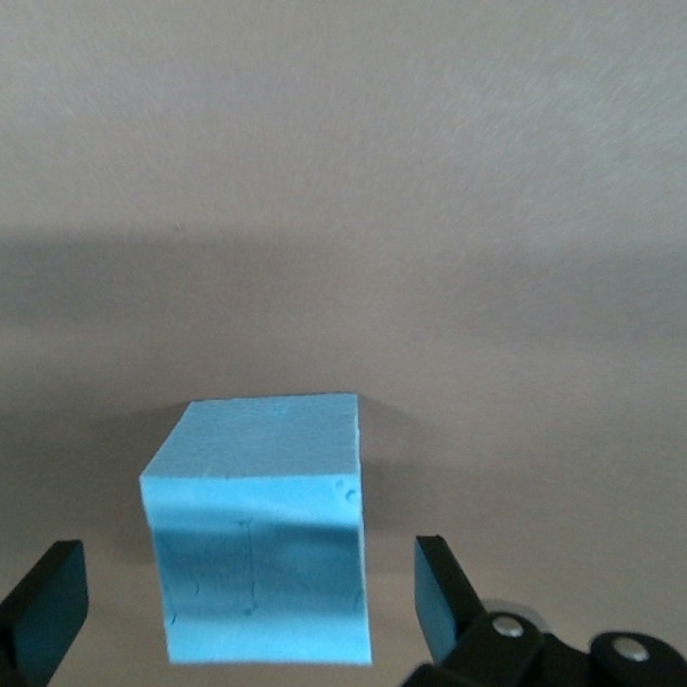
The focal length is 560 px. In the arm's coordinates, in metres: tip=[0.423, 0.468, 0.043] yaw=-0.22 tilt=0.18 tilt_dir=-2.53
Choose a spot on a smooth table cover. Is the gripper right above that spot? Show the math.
Smooth table cover: at (286, 190)
Where the gripper would land: (252, 554)
Gap right in the image ≈ 0.006 m
Gap up in the image ≈ 0.104 m
Image right, in the arm's axes = (cos(yaw), sin(yaw)) = (cos(-0.22), sin(-0.22)) = (0.976, -0.218)
Image up, in the arm's axes = (-sin(yaw), cos(yaw)) = (0.218, 0.976)
Move = gap right * image right + gap up * image up = 0.006 * (0.976, -0.218) + 0.104 * (0.218, 0.976) = (0.029, 0.100) m
New position = tip + move = (0.423, 0.468) + (0.029, 0.100) = (0.452, 0.568) m
Distance to move = sqrt(0.029^2 + 0.100^2) = 0.104 m
Lined up (within 0.02 m)? 0.104 >= 0.02, so no
